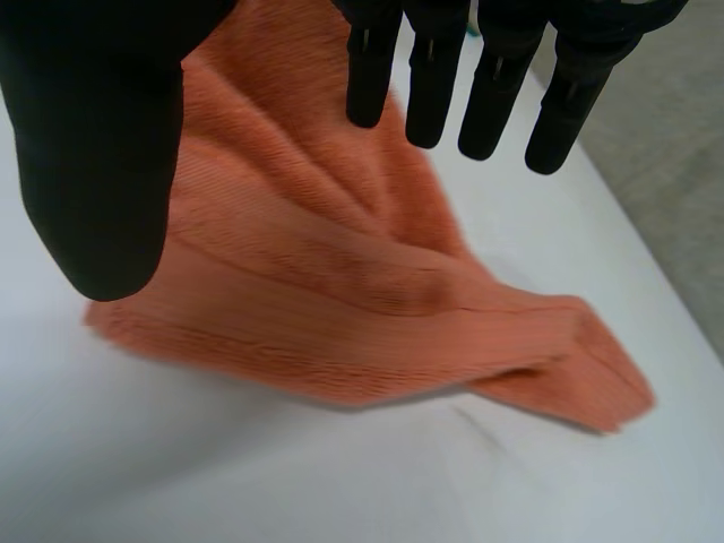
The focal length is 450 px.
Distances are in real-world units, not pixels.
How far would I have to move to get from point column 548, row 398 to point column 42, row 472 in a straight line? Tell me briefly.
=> ~27.1 cm
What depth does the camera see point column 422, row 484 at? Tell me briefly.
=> 21.7 cm, roughly.
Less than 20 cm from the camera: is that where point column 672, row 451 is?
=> nope
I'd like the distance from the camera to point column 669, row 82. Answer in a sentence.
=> It's roughly 61.8 cm from the lens.
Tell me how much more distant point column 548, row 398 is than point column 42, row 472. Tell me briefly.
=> 14.7 cm.
